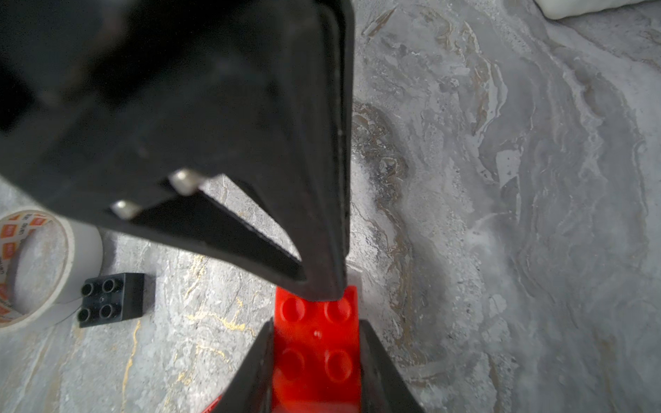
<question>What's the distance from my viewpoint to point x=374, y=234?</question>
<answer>19 cm.</answer>
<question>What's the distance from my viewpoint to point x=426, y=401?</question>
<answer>16 cm.</answer>
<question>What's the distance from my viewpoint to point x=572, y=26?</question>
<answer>23 cm.</answer>
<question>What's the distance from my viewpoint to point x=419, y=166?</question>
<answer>20 cm.</answer>
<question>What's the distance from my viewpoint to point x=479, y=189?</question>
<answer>20 cm.</answer>
